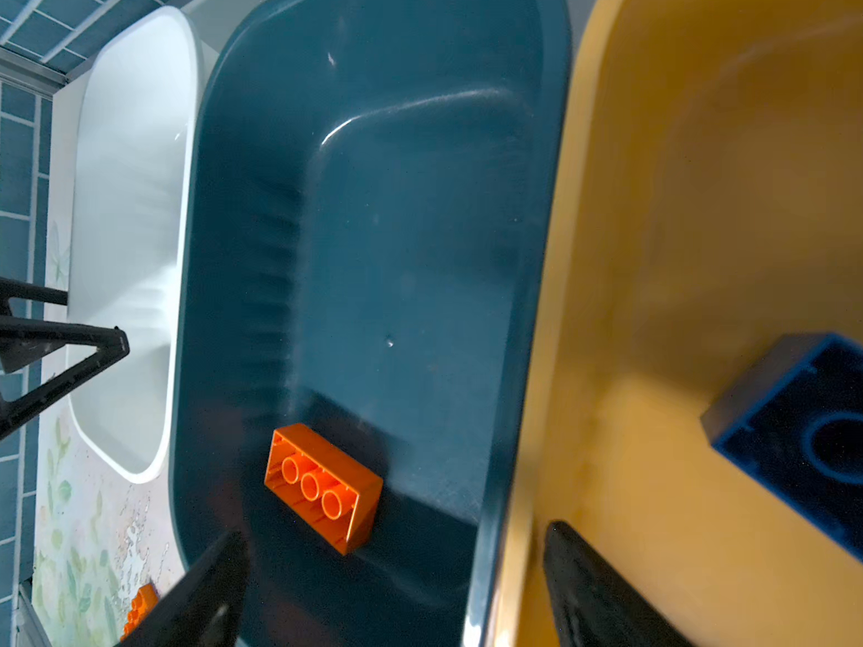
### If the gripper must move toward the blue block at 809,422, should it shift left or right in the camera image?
right

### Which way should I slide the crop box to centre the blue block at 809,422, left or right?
right

